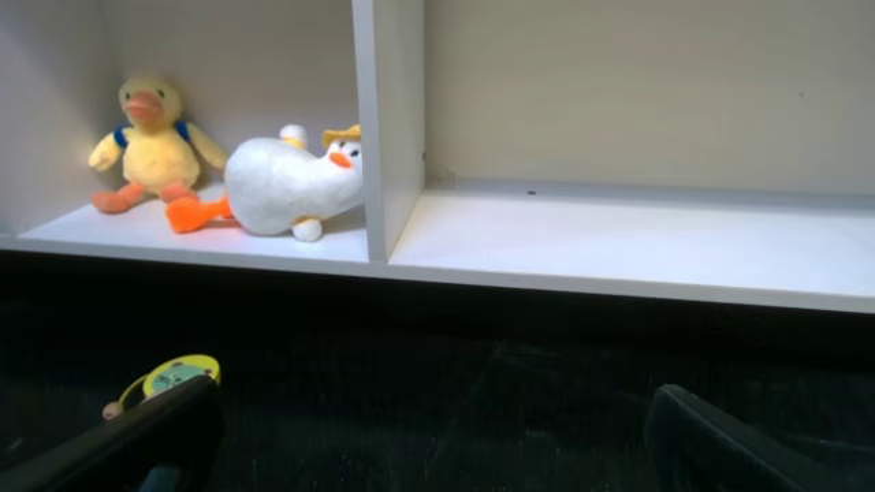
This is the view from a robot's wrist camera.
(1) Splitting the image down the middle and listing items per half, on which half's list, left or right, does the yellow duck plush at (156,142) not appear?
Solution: Right
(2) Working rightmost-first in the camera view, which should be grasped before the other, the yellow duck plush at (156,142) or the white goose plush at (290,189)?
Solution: The white goose plush
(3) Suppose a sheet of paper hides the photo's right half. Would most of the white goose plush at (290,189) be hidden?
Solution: No
